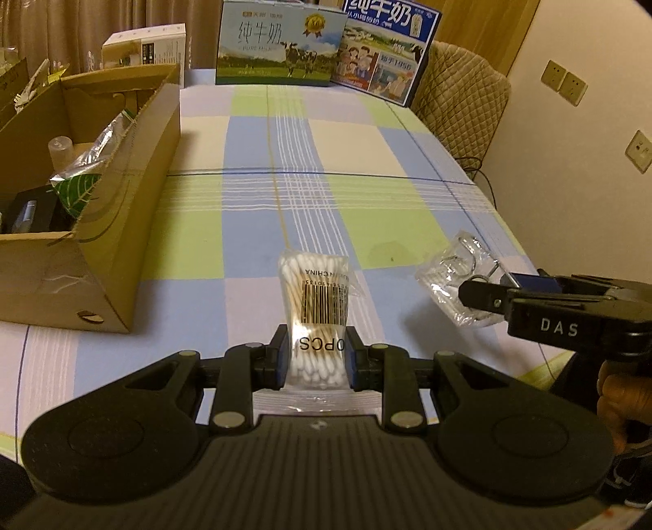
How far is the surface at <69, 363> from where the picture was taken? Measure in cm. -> Estimated at 19.1 cm.
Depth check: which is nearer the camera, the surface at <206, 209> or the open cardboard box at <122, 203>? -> The open cardboard box at <122, 203>, by the look of it.
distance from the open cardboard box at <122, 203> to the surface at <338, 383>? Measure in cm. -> It's about 21.3 cm.
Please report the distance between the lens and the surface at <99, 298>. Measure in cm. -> Maybe 17.9 cm.
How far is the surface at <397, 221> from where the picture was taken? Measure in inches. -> Maybe 15.8 in.
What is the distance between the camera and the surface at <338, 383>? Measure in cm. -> I'd estimate 13.1 cm.
